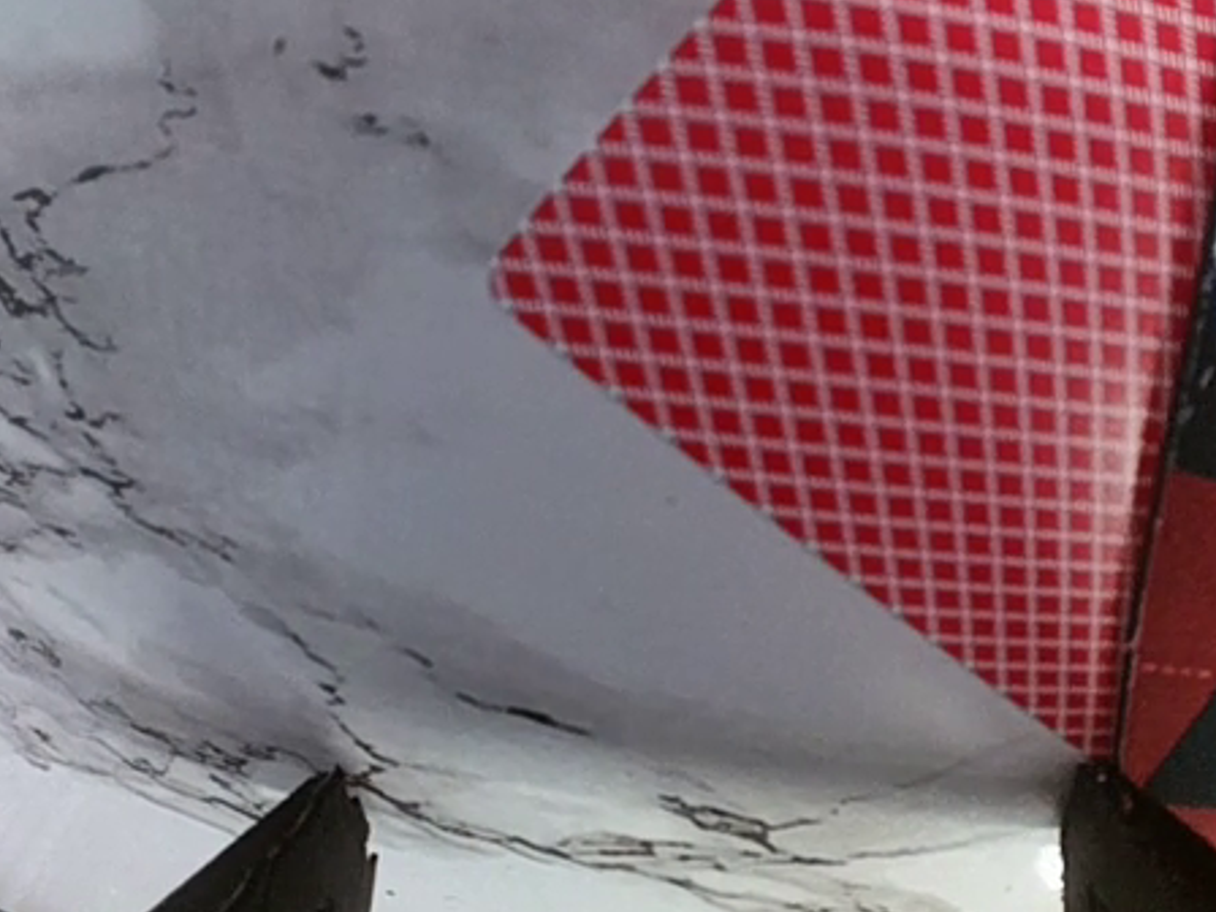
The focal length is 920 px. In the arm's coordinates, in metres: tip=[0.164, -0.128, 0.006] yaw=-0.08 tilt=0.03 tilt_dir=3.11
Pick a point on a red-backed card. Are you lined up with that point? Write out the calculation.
Red-backed card: at (869, 253)
Where the gripper would land: (713, 817)
Offset right in the image ≈ 0.013 m
Offset up in the image ≈ 0.066 m
Image right, in the arm's axes = (cos(yaw), sin(yaw)) = (cos(-0.08), sin(-0.08)) = (0.997, -0.080)
Image up, in the arm's axes = (-sin(yaw), cos(yaw)) = (0.080, 0.997)
Move = offset right × image right + offset up × image up = 0.013 × (0.997, -0.080) + 0.066 × (0.080, 0.997) = (0.018, 0.065) m
New position = tip + move = (0.164, -0.128) + (0.018, 0.065) = (0.182, -0.063) m
Distance to move = √(0.018² + 0.065²) = 0.067 m
Lined up (within 0.02 m)? 0.067 ≥ 0.02, so no
